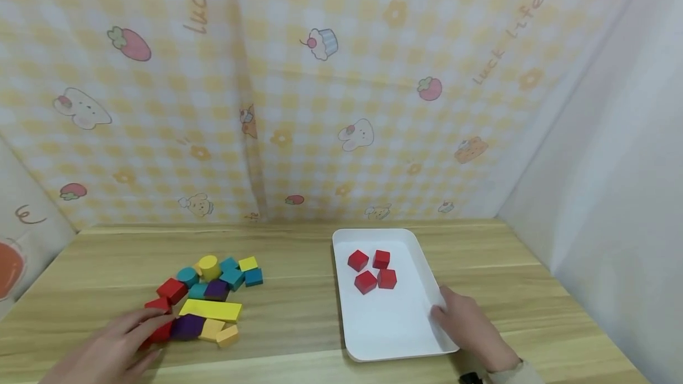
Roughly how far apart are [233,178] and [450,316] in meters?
0.46

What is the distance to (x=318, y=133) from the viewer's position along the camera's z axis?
44.1 cm

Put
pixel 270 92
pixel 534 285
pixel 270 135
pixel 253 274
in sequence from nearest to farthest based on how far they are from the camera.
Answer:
1. pixel 270 92
2. pixel 270 135
3. pixel 253 274
4. pixel 534 285

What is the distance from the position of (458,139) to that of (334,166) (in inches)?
10.27

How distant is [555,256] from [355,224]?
449mm

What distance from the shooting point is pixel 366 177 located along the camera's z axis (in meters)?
0.54

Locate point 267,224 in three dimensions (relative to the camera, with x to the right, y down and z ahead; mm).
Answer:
(-171, 84, 602)

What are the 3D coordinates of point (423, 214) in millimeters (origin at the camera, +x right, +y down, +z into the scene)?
(212, 63, 672)

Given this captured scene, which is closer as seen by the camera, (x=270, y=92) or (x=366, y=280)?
(x=270, y=92)

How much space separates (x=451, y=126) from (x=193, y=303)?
1.881ft

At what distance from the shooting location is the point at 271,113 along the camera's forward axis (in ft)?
1.29

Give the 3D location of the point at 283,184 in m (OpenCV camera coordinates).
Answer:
(-0.113, -0.016, 0.509)

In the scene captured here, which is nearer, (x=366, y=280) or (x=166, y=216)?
(x=366, y=280)

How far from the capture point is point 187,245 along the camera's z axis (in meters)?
0.52

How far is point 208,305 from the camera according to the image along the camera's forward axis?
419 mm

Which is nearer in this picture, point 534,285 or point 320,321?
point 320,321

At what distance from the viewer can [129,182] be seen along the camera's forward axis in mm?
484

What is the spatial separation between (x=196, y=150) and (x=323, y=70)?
26.5 centimetres

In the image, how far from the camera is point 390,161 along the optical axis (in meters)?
0.53

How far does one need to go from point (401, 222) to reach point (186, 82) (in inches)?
21.92

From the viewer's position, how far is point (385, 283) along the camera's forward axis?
495 mm

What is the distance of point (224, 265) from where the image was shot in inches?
19.17

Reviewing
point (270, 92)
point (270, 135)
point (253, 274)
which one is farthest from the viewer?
point (253, 274)
